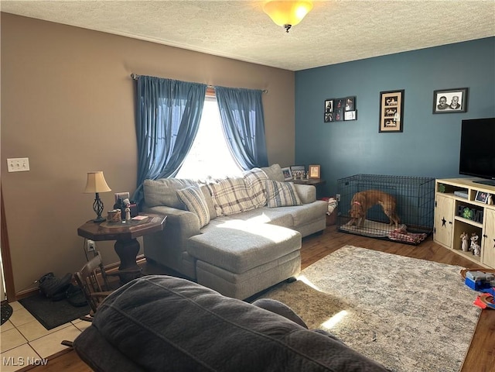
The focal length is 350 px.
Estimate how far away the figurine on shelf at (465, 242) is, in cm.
385.4
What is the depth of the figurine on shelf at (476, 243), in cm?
372.3
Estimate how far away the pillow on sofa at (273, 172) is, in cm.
505.9
